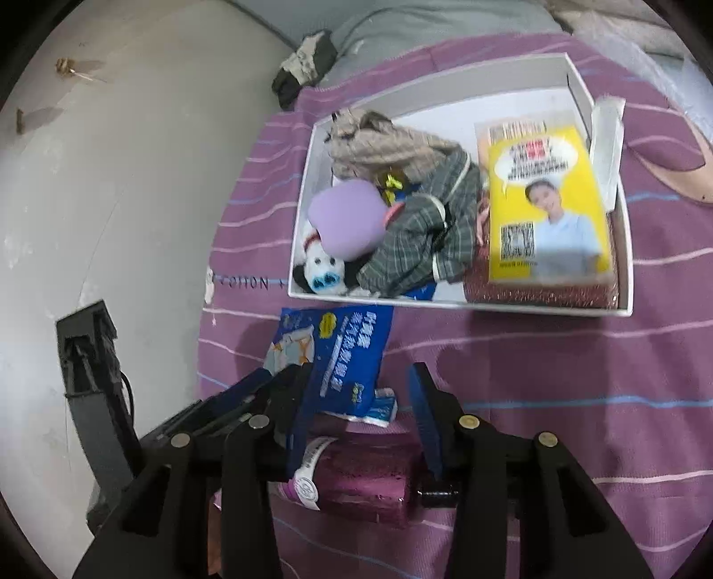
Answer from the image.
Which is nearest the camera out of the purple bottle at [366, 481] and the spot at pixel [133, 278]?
the purple bottle at [366, 481]
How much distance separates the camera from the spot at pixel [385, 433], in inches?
6.7 inches
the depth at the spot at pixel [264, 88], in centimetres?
58.6 centimetres
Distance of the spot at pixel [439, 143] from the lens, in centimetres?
18.4 centimetres
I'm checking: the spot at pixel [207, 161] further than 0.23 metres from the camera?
yes
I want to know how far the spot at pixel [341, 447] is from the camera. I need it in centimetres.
15.2 centimetres
